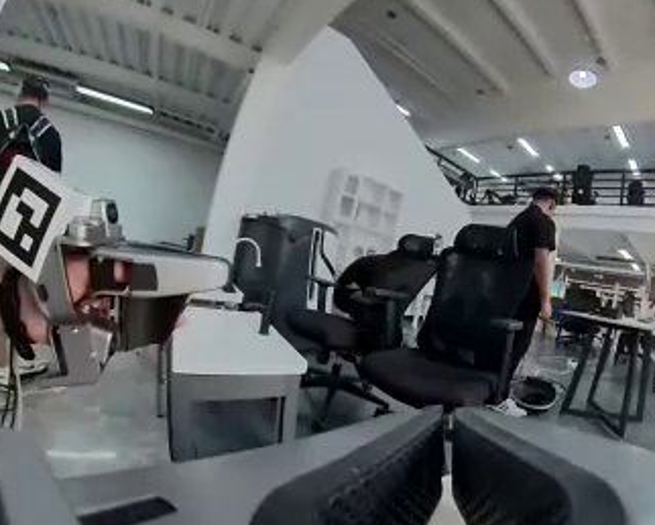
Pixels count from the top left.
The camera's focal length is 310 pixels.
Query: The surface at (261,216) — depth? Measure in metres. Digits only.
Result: 2.563
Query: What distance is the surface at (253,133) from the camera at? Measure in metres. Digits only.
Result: 2.719
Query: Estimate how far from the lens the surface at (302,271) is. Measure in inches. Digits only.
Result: 100.1
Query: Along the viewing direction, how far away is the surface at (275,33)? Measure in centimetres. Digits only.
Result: 240.7
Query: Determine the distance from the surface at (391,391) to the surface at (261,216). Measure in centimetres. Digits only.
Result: 182.8
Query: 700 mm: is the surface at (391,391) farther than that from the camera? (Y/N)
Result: Y
